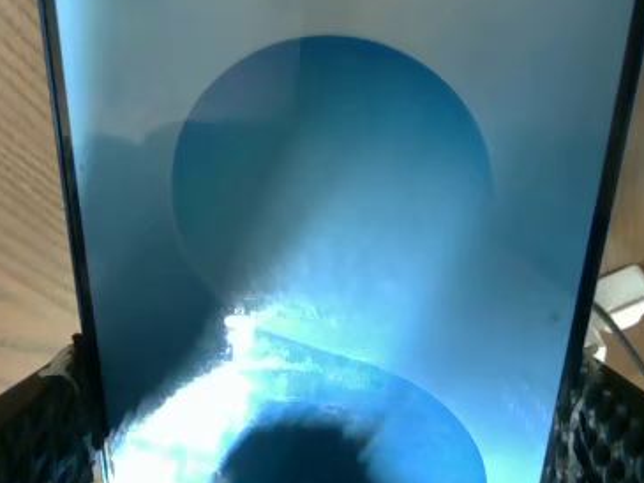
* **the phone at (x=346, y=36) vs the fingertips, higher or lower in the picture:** higher
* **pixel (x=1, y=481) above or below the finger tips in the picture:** below
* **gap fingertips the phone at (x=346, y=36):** 57 mm
